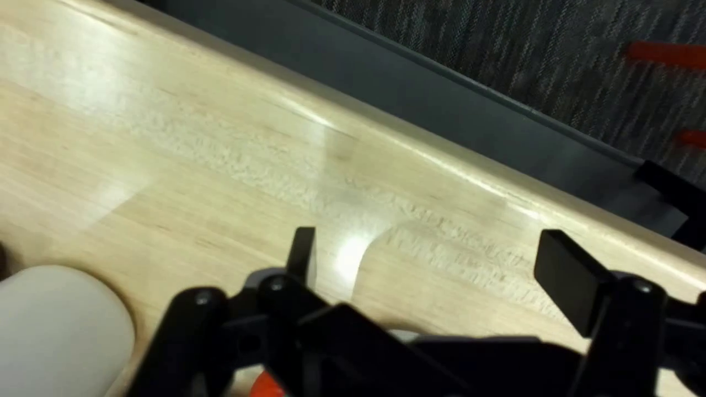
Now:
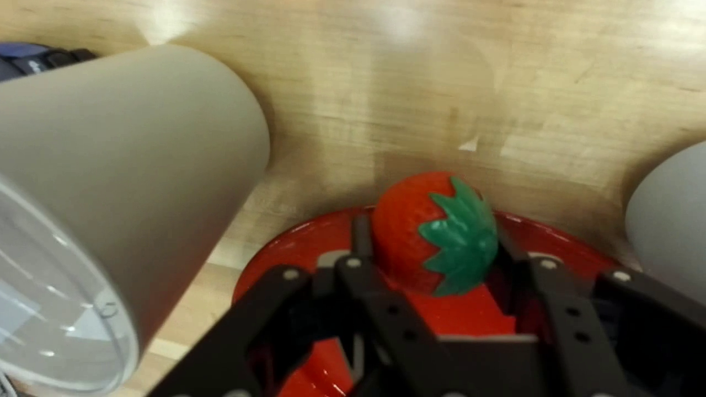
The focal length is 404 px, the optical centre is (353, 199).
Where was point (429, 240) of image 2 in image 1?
out of view
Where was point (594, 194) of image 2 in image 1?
out of view
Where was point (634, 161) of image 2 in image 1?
out of view
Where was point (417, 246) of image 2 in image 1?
out of view
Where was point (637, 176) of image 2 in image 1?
out of view
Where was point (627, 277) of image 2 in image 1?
on the gripper
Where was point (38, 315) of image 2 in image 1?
out of view
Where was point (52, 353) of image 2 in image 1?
out of view
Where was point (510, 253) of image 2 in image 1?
on the gripper
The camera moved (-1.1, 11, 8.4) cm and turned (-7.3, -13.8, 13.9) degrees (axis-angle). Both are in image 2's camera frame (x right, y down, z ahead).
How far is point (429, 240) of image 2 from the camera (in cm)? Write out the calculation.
Same point in image 1: out of view, so can't triangulate
Depth ≈ 12.8 cm
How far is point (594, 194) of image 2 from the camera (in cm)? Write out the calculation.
Same point in image 1: out of view, so can't triangulate
Depth ≈ 18.1 cm
